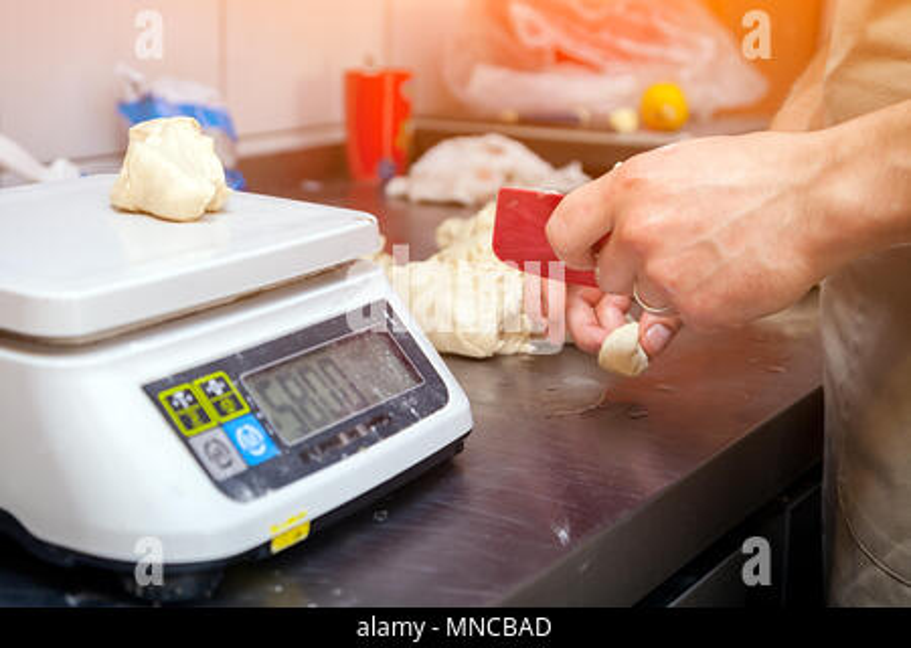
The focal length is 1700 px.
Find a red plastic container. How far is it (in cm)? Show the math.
Position in the image: (377, 122)
Opposite edges: (377, 67), (377, 181)
Size in pixels = 181 − 67 = 114 px
Real size ≈ 13.8 cm
Depth = focal length × real size / size in pixels = 1700 × 13.8 / 114 = 205.8 cm
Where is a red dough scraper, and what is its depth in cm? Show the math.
Position in the image: (531, 233)
Opposite edges: (501, 189), (567, 282)
Size in pixels = √((567 − 501)² + (282 − 189)²) = 114 px
Real size ≈ 7.9 cm
Depth = focal length × real size / size in pixels = 1700 × 7.9 / 114 = 117.8 cm
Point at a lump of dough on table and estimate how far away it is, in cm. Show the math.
Position in the image: (466, 292)
Opposite edges: (436, 231), (515, 353)
Size in pixels = √((515 − 436)² + (353 − 231)²) = 145 px
Real size ≈ 11.3 cm
Depth = focal length × real size / size in pixels = 1700 × 11.3 / 145 = 132.5 cm
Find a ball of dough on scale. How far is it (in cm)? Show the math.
Position in the image: (171, 171)
Opposite edges: (124, 165), (223, 179)
Size in pixels = √((223 − 124)² + (179 − 165)²) = 100 px
Real size ≈ 6.4 cm
Depth = focal length × real size / size in pixels = 1700 × 6.4 / 100 = 108.8 cm
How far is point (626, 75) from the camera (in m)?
2.194
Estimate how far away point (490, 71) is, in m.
2.217
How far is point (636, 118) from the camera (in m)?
2.134
